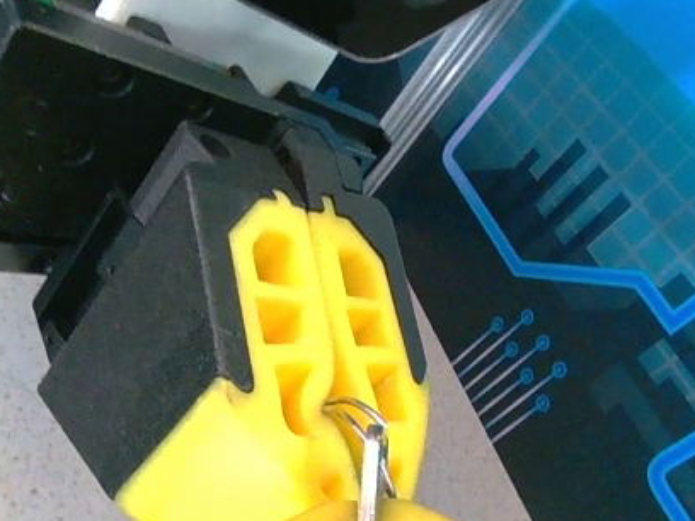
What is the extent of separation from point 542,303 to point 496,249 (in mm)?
96

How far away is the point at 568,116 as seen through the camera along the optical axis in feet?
2.528

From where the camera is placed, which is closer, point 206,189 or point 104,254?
point 206,189

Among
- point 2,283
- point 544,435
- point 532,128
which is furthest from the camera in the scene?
point 532,128

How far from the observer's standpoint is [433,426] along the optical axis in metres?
0.742

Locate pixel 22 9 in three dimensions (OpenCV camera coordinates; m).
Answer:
(-0.047, -0.036, 0.098)

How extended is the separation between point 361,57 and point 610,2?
2.387 feet

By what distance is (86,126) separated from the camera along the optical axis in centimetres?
11.3

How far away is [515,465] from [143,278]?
28.39 inches

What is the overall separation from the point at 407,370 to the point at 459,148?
2.601 feet

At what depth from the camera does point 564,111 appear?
77.4 centimetres

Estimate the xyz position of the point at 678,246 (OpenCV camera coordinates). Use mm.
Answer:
(326, -14, 652)

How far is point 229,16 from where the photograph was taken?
13.4cm

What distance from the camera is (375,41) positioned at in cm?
12.3

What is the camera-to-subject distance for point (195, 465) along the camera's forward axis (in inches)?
3.94

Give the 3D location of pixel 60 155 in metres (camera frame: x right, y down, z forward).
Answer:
(-0.049, -0.018, 0.116)

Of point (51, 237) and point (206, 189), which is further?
point (51, 237)

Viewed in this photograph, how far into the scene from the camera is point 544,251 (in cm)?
76.8

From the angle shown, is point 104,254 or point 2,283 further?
point 2,283

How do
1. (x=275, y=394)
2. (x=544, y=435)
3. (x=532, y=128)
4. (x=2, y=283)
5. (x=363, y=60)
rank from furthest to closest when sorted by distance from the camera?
(x=532, y=128) → (x=544, y=435) → (x=2, y=283) → (x=363, y=60) → (x=275, y=394)

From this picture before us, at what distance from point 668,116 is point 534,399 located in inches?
13.07

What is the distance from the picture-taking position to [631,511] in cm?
64.6

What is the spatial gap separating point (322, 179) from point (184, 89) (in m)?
0.031
